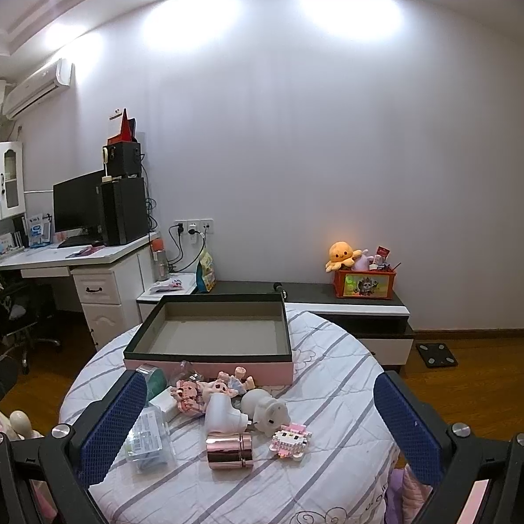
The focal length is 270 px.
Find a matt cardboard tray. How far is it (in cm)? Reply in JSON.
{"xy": [218, 333], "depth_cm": 56.7}
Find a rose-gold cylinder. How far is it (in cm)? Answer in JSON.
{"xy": [228, 450], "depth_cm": 27.1}
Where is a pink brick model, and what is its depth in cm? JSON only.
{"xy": [289, 442], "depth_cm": 29.2}
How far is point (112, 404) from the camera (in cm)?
8.1
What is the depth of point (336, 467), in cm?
27.2
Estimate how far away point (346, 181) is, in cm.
139.1
